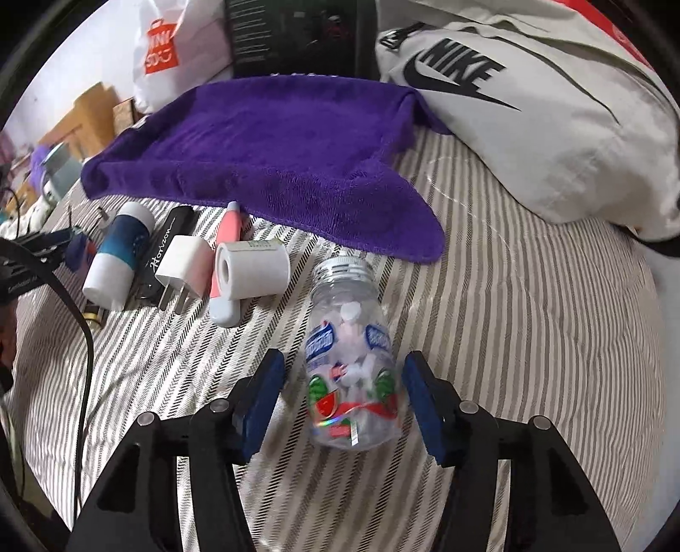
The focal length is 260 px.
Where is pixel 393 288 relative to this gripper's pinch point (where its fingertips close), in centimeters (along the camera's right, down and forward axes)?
(2.5, -3.7, 1.3)

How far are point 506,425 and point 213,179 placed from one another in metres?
0.203

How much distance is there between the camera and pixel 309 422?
10.8 cm

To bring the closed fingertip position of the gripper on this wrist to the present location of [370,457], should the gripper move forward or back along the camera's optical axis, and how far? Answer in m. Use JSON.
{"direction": "back", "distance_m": 0.029}

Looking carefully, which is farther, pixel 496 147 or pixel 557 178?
pixel 496 147

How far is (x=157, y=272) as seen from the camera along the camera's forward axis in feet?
0.395

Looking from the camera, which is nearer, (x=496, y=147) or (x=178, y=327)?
(x=178, y=327)

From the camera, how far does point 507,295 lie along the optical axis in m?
0.141

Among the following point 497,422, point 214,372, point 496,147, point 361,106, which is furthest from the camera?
point 361,106

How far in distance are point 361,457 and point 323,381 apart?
46 millimetres

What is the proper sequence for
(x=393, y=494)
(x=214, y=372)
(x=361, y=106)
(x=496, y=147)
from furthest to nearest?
(x=361, y=106), (x=496, y=147), (x=214, y=372), (x=393, y=494)

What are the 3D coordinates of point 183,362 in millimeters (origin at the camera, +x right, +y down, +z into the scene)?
(-89, 40, 119)

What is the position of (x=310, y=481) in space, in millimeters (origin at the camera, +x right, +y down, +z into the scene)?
(-16, 87, 94)

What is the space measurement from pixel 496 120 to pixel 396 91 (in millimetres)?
118

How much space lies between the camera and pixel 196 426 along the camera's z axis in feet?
0.203

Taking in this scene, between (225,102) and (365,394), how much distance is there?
0.389m

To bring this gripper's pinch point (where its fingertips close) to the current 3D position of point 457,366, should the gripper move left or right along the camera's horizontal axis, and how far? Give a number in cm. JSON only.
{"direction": "right", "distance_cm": 5.6}

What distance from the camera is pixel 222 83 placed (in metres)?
0.258

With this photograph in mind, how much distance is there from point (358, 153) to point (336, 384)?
18.3 centimetres

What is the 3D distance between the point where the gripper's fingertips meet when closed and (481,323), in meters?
0.077

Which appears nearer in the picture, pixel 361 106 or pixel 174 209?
pixel 174 209

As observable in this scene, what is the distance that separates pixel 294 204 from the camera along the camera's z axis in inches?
5.74

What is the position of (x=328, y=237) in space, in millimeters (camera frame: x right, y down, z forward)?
(-10, -31, 155)

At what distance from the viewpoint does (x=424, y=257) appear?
5.71 inches

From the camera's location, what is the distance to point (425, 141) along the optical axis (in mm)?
222

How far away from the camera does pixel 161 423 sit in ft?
0.206

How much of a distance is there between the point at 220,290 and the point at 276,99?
27.7 centimetres
